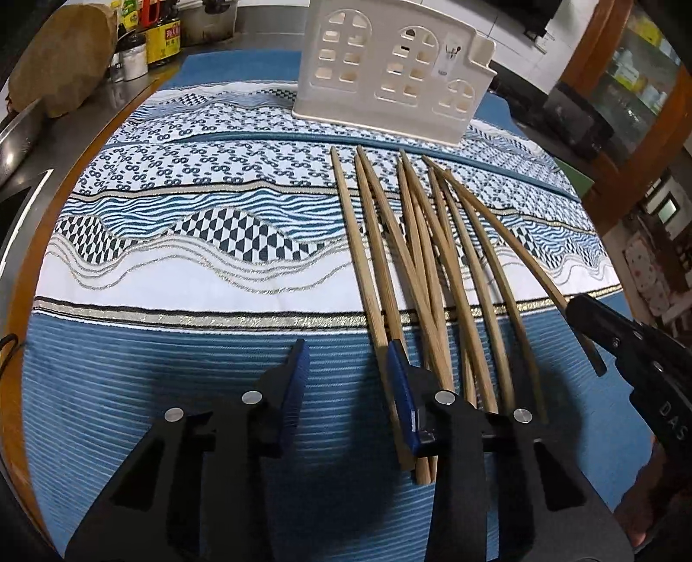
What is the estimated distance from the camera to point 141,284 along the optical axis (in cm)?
12.2

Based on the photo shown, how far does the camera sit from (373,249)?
0.544ft

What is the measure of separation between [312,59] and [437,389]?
26.2cm

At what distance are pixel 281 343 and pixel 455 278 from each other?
0.375 ft

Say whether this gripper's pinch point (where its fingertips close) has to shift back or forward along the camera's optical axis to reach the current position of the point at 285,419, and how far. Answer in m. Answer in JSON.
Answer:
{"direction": "back", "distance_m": 0.060}

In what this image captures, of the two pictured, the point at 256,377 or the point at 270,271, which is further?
the point at 270,271

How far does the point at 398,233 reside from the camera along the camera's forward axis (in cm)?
17.0

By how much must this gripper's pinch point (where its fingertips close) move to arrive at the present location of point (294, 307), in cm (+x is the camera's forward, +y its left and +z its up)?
(0.8, 2.9, 2.0)

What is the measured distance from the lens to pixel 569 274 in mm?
213

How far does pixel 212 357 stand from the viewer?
0.12 metres

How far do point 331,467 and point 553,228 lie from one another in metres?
0.33

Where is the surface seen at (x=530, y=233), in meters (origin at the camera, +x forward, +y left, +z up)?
(0.225, -0.186, 0.047)

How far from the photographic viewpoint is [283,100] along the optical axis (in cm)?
24.9

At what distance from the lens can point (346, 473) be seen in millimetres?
102

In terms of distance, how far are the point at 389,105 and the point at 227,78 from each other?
0.805 feet

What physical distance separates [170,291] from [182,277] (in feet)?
0.04

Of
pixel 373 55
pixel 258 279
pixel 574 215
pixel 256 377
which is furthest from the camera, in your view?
pixel 574 215

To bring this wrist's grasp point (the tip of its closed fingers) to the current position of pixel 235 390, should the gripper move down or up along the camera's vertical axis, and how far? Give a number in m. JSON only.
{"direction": "down", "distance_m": 0.018}

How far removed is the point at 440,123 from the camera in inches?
9.33

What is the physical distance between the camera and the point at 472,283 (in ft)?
0.57

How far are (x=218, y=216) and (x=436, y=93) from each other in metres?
0.23

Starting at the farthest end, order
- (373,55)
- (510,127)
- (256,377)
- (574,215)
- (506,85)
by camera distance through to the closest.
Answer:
(506,85)
(510,127)
(574,215)
(373,55)
(256,377)

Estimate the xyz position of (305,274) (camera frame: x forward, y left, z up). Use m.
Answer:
(0.150, 0.024, 0.003)

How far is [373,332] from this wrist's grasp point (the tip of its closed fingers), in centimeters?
1.7

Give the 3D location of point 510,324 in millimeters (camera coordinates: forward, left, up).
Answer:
(164, -115, -32)

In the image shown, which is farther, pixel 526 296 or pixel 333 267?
pixel 526 296

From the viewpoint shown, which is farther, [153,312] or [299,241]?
[299,241]
